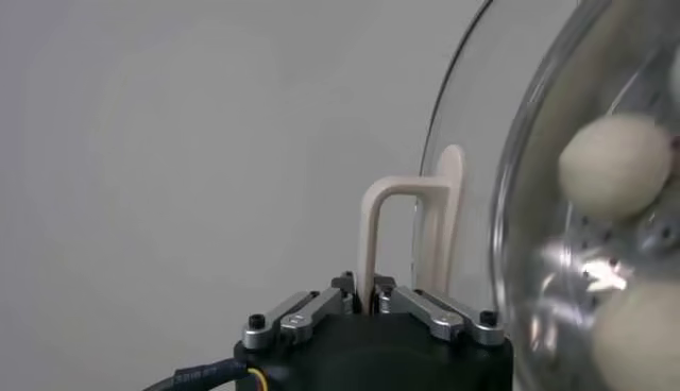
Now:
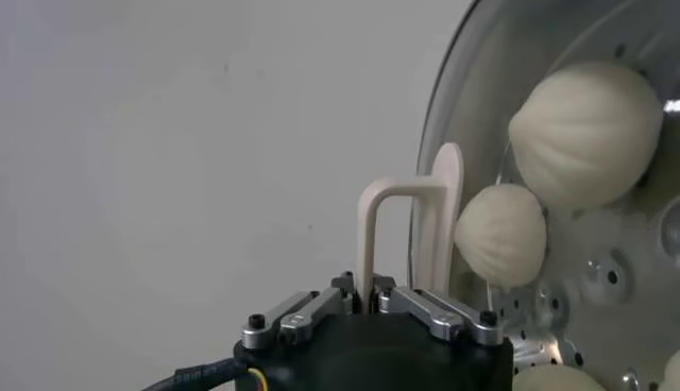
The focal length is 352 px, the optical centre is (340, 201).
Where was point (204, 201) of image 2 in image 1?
[273, 107]
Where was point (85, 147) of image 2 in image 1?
[163, 32]
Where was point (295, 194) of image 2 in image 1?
[366, 116]
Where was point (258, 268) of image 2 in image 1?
[315, 184]
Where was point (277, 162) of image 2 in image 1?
[354, 78]
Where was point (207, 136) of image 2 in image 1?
[288, 40]
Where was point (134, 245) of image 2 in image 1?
[197, 142]
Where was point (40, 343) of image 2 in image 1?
[96, 223]
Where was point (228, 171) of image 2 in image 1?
[303, 80]
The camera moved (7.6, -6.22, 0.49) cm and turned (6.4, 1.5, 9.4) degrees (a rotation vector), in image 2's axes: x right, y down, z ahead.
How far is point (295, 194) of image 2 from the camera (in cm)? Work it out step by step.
Same point in image 1: (366, 116)
Lens distortion: small
Corrected for the turn = (366, 116) rotated by (-6.4, -1.5, -9.4) degrees = (346, 154)
Disparity in x = 346 - 295 = 51 px
Pixels from centre = 346 - 340 = 6 px
Depth = (focal length * move right - pixels from centre * move ahead) / disparity = (352 * 7.6 - 6 * 0.49) / 51 = (2675.2 - 2.94) / 51 = 2672.26 / 51 = 52.4 cm
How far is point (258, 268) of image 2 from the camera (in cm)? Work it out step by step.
Same point in image 1: (315, 184)
Lens distortion: small
Corrected for the turn = (315, 184) rotated by (-6.4, -1.5, -9.4) degrees = (306, 228)
Disparity in x = 306 - 258 = 48 px
Pixels from centre = 306 - 340 = -34 px
Depth = (focal length * move right - pixels from centre * move ahead) / disparity = (352 * 7.6 - (-34) * 0.49) / 48 = (2675.2 - (-16.66)) / 48 = 2691.86 / 48 = 56.1 cm
